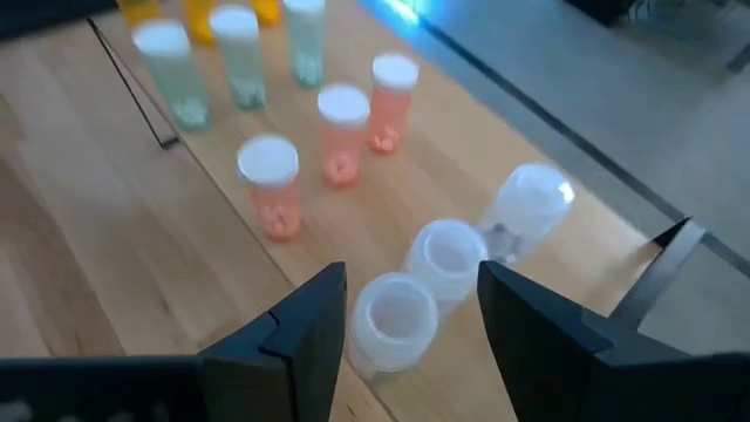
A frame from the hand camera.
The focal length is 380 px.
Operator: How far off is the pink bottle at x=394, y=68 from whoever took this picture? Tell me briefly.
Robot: That's 8.4 in.
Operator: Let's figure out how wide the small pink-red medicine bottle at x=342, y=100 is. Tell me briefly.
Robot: Best guess: 0.9 in.
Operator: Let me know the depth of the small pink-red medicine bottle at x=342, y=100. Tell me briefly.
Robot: It's 7.7 in away.
